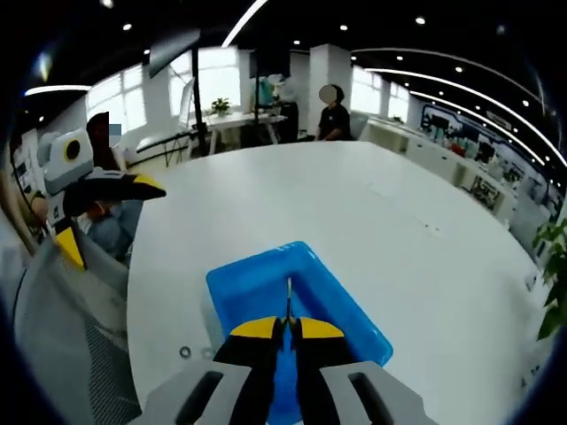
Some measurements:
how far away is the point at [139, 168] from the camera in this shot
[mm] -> 2736 millimetres.
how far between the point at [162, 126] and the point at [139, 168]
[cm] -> approx 100.0 centimetres
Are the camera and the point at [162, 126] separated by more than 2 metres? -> yes
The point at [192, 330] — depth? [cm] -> It's 17.6 centimetres away.
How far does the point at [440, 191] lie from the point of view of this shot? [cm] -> Looks like 52.7 centimetres.
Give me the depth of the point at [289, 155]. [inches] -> I'd say 26.1 inches.
